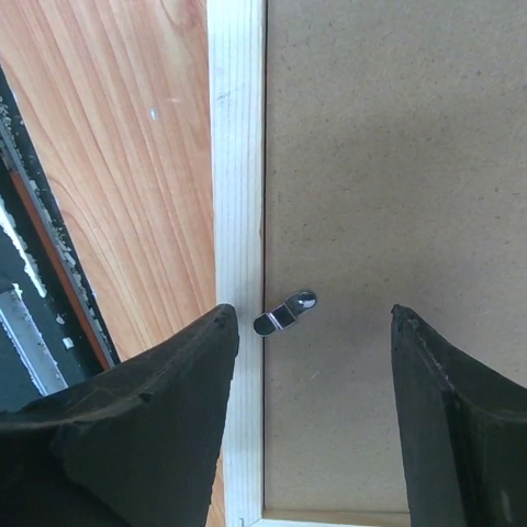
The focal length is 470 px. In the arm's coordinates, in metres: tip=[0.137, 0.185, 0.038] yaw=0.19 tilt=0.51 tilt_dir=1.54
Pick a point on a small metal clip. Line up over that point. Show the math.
Small metal clip: at (272, 321)
Going straight down, the gripper lands at: (305, 294)
Gap right in the picture ~ -0.012 m
Gap up in the picture ~ -0.009 m
Picture right, in the arm's axes = (cos(yaw), sin(yaw)) = (cos(0.19), sin(0.19)) = (0.982, 0.189)
Picture up, in the arm's axes = (-sin(yaw), cos(yaw)) = (-0.189, 0.982)
Move = gap right * picture right + gap up * picture up = -0.012 * (0.982, 0.189) + (-0.009) * (-0.189, 0.982) = (-0.010, -0.011) m
Target = tip + move = (0.137, 0.185) + (-0.010, -0.011) = (0.127, 0.174) m
Length of the move = sqrt((-0.010)**2 + (-0.011)**2) = 0.015 m
Lined up already (within 0.02 m)? 0.015 < 0.02, so yes
